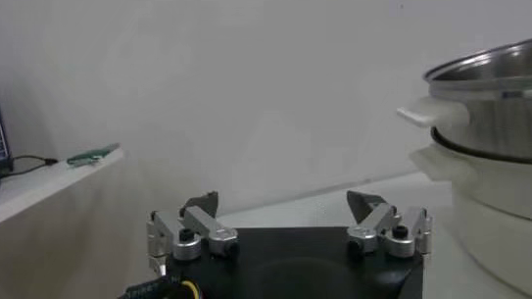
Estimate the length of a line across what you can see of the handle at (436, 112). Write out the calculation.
Real size ~ 7.2 cm
Opposite edges: (397, 112), (467, 112)
Apparent size = 467 - 397 = 70 px
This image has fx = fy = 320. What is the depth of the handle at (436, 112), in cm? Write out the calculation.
Distance = focal length * real size / apparent size = 320 * 7.2 / 70 = 32.9 cm
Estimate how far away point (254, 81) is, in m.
0.66
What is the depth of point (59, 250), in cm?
78.3
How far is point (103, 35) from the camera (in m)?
0.68
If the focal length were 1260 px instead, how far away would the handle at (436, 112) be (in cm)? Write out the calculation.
Distance = focal length * real size / apparent size = 1260 * 7.2 / 70 = 129.6 cm
